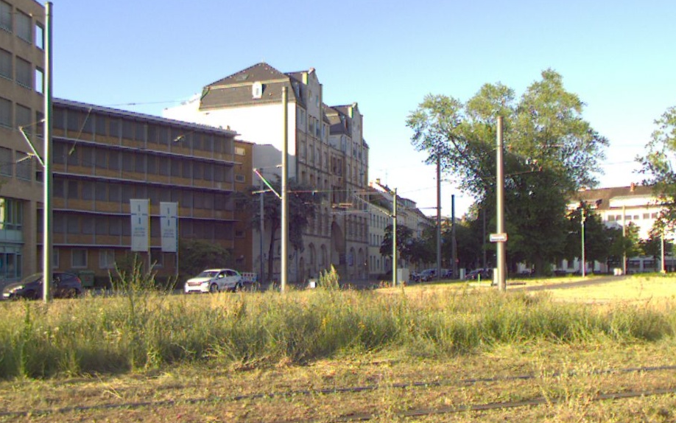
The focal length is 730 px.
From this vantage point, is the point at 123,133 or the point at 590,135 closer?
the point at 123,133

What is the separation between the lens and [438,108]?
74887 millimetres

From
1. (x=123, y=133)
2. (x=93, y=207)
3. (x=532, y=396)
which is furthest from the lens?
(x=123, y=133)

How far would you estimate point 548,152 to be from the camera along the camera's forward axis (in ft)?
254

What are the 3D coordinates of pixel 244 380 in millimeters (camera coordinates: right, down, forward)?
(-1121, 1937, 8487)

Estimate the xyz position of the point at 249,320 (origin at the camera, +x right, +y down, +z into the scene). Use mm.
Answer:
(-1451, 1691, 11623)

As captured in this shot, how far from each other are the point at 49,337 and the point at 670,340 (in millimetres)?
10128

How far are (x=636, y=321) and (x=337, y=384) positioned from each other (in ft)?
28.3

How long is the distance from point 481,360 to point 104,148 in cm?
6443

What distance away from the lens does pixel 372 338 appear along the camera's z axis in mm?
11303

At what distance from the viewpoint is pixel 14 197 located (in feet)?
183

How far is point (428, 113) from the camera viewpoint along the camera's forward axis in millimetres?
76723

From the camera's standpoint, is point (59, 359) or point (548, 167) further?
point (548, 167)

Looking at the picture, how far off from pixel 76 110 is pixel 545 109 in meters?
47.0

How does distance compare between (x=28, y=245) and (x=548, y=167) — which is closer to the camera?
(x=28, y=245)

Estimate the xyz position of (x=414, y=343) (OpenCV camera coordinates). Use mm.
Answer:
(1165, 1935, 11128)

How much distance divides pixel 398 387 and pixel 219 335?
3133 millimetres

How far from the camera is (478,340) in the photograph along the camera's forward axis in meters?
11.9

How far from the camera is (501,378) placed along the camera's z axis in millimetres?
8557

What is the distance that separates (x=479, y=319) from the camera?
40.9ft

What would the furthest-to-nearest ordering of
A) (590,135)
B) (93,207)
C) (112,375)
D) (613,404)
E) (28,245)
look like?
(590,135), (93,207), (28,245), (112,375), (613,404)

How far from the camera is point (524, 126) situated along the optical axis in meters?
72.7

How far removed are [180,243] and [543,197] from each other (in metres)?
36.8
